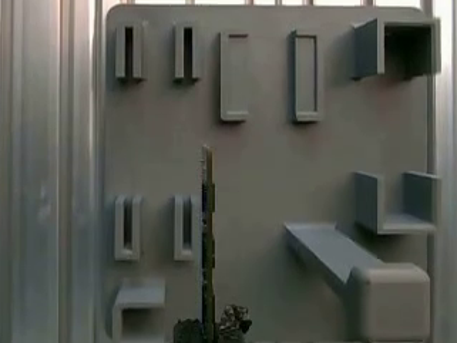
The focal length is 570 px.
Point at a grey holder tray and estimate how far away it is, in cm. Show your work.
Position in the image: (306, 97)
Edge pixels: (271, 7), (271, 340)
Size in the image = 340 - 7 = 333 px
Real size ~ 21.5 cm
Distance = focal length * real size / size in the image = 570 * 21.5 / 333 = 36.8 cm
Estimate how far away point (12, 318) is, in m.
0.37
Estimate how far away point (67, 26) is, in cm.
37.1
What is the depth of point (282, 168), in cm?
36.2
